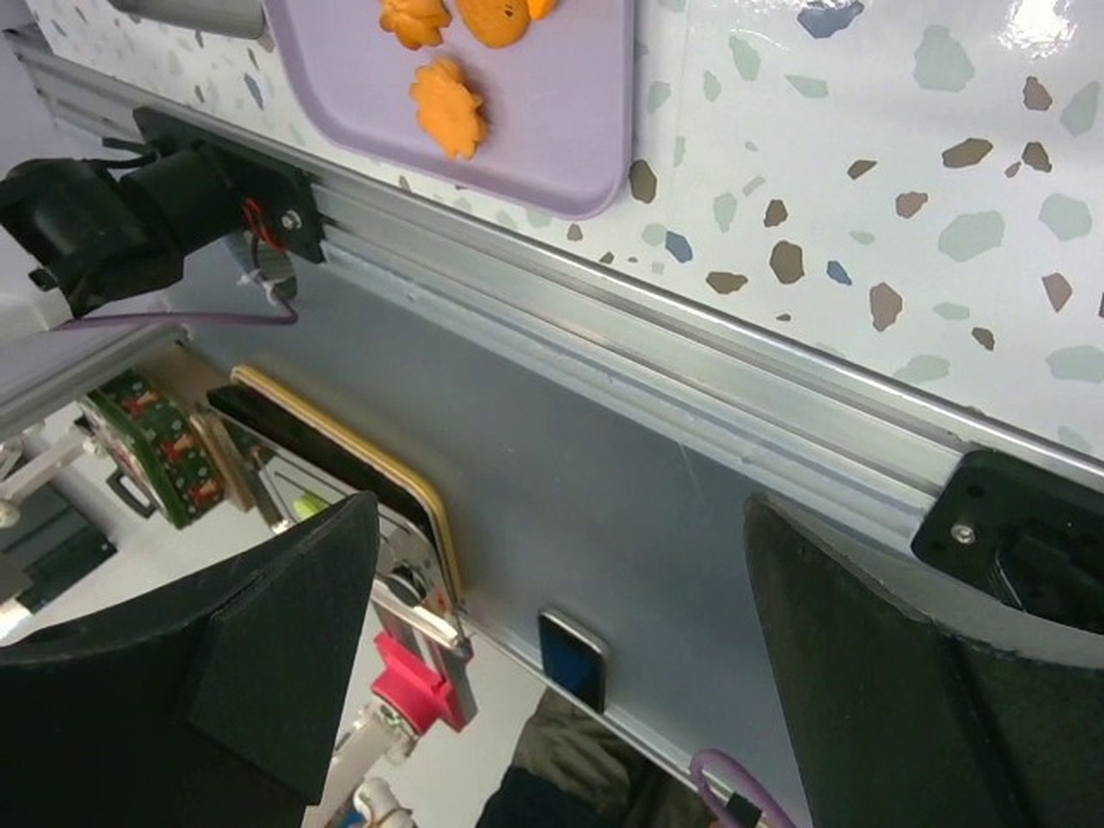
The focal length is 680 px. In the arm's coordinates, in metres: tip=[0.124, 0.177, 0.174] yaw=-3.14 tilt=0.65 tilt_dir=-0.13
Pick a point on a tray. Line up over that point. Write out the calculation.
Tray: at (558, 90)
Going straight down, the gripper lands at: (841, 207)
Gap right in the image ~ -0.125 m
Gap up in the image ~ 0.014 m
Image right, in the arm's axes = (cos(yaw), sin(yaw)) = (cos(-3.14), sin(-3.14)) = (-1.000, -0.002)
Image up, in the arm's axes = (-sin(yaw), cos(yaw)) = (0.002, -1.000)
Move = gap right * image right + gap up * image up = -0.125 * (-1.000, -0.002) + 0.014 * (0.002, -1.000) = (0.125, -0.014) m
New position = tip + move = (0.124, 0.177) + (0.125, -0.014) = (0.249, 0.163) m
Length of the move = sqrt(0.125**2 + (-0.014)**2) = 0.126 m
Lined up to begin with (within 0.02 m)? 0.126 >= 0.02, so no
